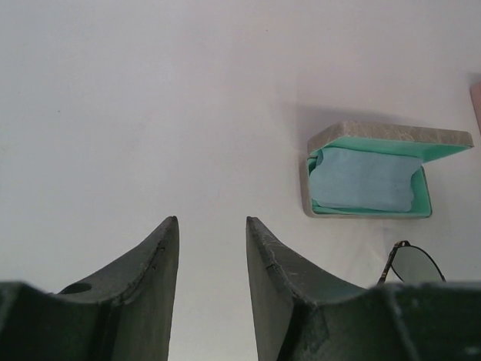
(1) Does the TCP fall short of the light blue cloth seen at (357, 179) after 8.4 cm along its heading? True or false?
Solution: True
(2) Side offset from my fingertips to the light blue cloth seen at (357, 179)?
Solution: Right: 16.3 cm
